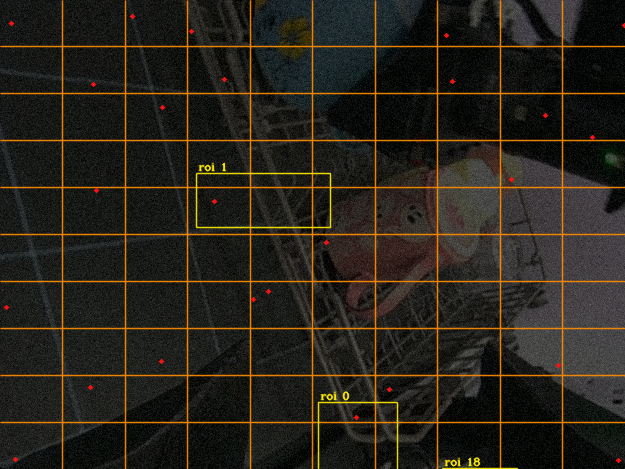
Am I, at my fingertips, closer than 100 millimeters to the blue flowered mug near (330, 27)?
no

